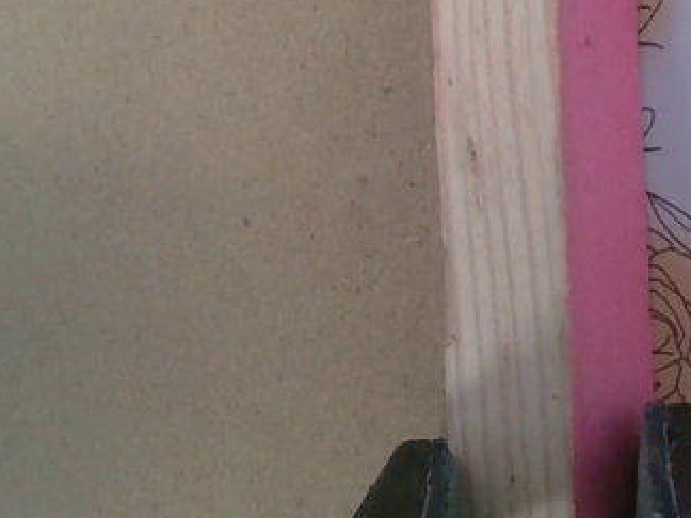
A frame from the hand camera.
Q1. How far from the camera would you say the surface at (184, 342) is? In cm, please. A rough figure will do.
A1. 14 centimeters

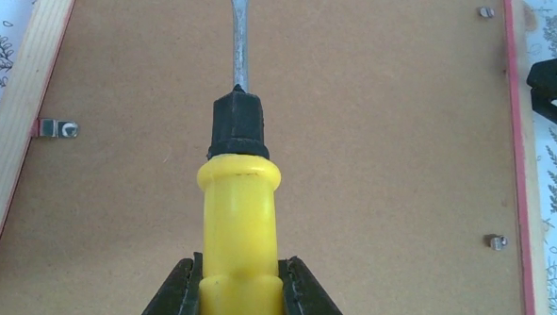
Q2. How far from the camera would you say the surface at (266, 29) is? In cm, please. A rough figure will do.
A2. 23 centimeters

